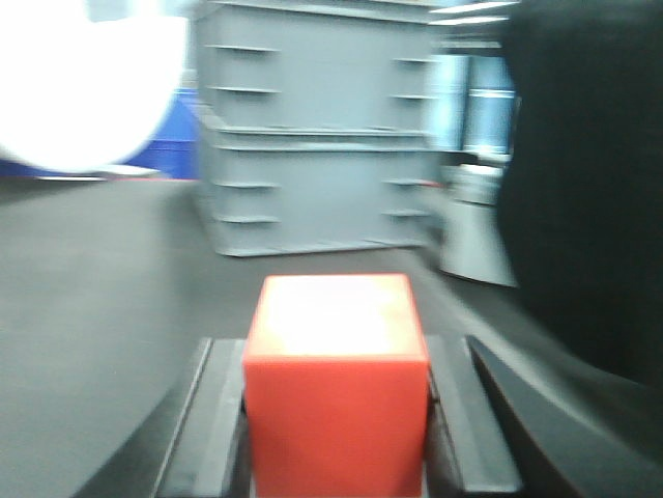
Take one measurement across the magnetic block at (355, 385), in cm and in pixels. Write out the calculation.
Physical span ≈ 3.2 cm
Edge pixels: (244, 388), (431, 384)
Span in pixels = sqrt((431 - 244)^2 + (388 - 384)^2) = 187 px
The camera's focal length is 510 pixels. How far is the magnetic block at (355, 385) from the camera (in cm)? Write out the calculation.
Distance from the camera = focal length * physical span / span in pixels = 510 * 3.2 / 187 = 8.7 cm
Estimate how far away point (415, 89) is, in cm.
91.8
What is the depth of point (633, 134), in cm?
49.4
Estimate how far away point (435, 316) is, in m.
0.747
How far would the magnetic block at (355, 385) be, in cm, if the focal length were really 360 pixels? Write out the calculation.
Distance from the camera = focal length * physical span / span in pixels = 360 * 3.2 / 187 = 6.2 cm
